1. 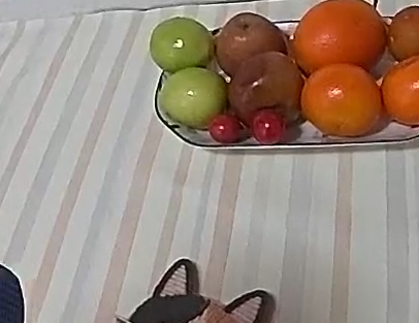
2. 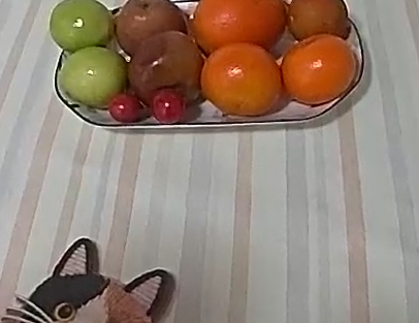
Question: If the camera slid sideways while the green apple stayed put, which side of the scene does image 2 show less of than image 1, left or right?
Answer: left

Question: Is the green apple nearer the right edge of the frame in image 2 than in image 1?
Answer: no

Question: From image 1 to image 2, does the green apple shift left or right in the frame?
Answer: left

